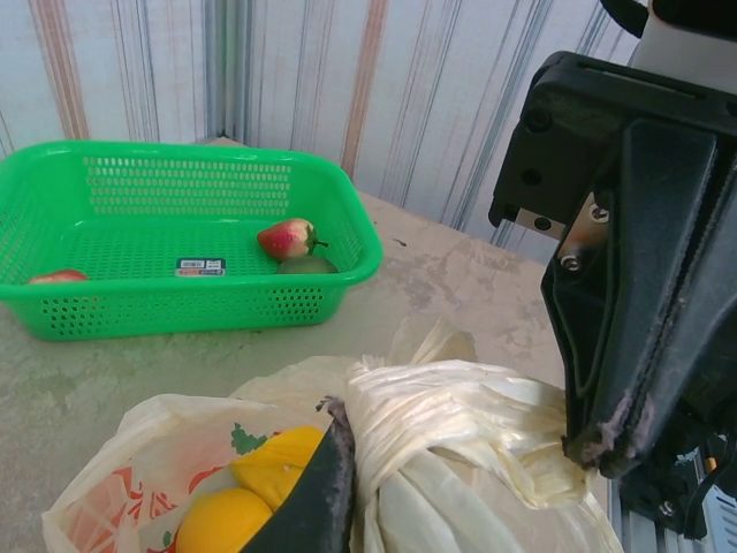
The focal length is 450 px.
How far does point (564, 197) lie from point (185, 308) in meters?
0.360

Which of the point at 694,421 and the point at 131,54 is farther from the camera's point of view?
the point at 131,54

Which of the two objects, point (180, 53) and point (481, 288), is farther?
point (180, 53)

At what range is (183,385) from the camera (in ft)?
1.348

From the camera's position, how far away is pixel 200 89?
2.583ft

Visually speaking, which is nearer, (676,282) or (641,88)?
(676,282)

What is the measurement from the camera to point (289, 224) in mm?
546

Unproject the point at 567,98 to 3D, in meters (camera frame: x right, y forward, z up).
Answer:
(0.054, 0.118, 0.046)

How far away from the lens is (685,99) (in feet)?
0.372

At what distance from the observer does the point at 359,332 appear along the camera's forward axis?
507 millimetres

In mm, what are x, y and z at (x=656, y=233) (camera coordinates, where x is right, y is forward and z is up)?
(64, 97, 9)

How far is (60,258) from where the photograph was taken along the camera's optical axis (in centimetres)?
49.6

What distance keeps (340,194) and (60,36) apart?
0.388 meters

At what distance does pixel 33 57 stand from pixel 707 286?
26.71 inches

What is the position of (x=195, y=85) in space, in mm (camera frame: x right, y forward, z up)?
(-291, 769, 324)

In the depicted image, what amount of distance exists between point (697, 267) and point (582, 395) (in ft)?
0.118

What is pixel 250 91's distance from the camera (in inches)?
32.27

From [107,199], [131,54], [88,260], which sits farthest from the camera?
[131,54]

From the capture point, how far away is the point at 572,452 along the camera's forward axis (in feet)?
0.300

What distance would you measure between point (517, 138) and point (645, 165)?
40mm

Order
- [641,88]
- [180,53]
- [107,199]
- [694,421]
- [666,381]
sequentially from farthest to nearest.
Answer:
[180,53]
[107,199]
[694,421]
[641,88]
[666,381]

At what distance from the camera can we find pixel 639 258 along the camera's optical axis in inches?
3.78

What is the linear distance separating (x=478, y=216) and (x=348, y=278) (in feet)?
1.342
